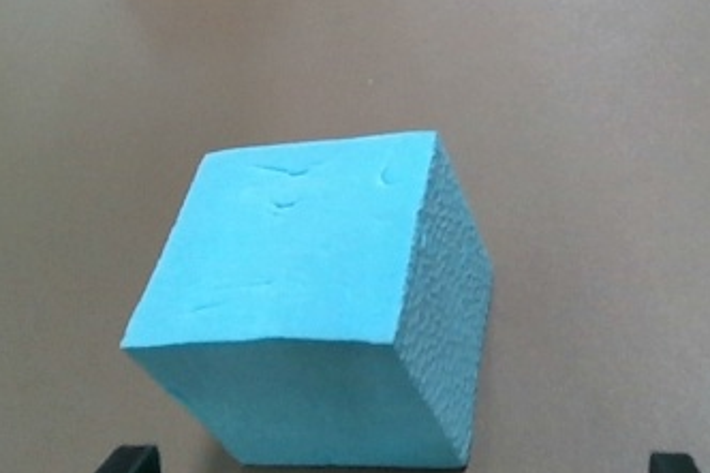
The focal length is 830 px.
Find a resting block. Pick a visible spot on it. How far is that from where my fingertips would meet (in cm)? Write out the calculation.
Where the fingertips would meet: at (412, 469), depth ≈ 16.4 cm
Resting block: at (313, 309), depth ≈ 17.0 cm
Forward = object depth − fingertip depth = 17.0 − 16.4 = 0.6 cm
Right of the fingertips ≈ -2.1 cm
Down from the fingertips ≈ -3.1 cm
Straight-line distance = √(forward² + right² + down²) = √(0.6² + (-2.1)² + (-3.1)²) = 3.8 cm
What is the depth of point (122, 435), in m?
0.23
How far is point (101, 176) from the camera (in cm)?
31.0
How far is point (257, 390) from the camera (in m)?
0.18
